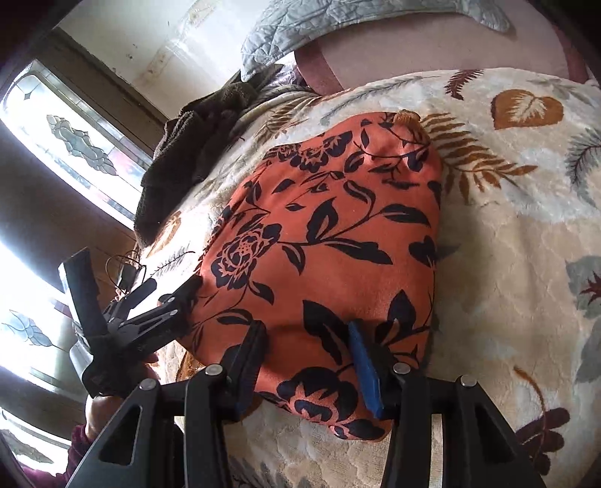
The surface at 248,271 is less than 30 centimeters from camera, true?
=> yep
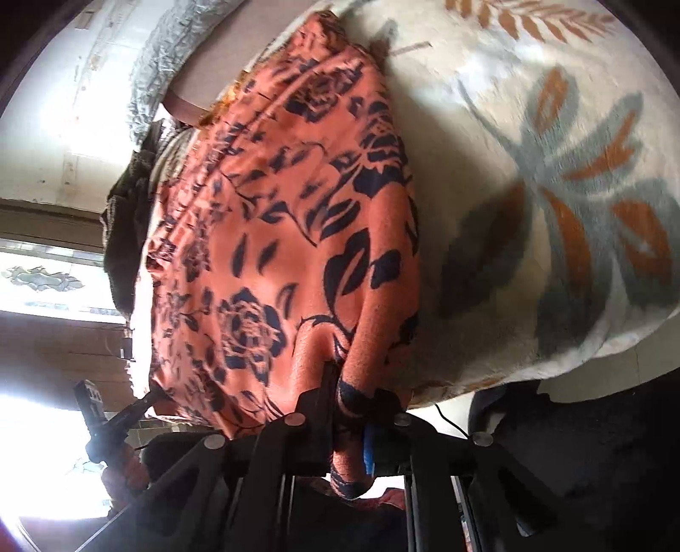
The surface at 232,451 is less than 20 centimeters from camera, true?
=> yep
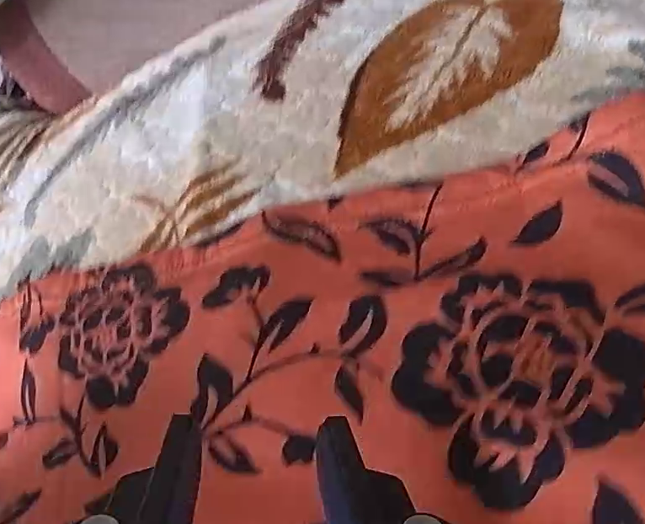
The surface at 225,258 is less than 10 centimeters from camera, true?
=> nope
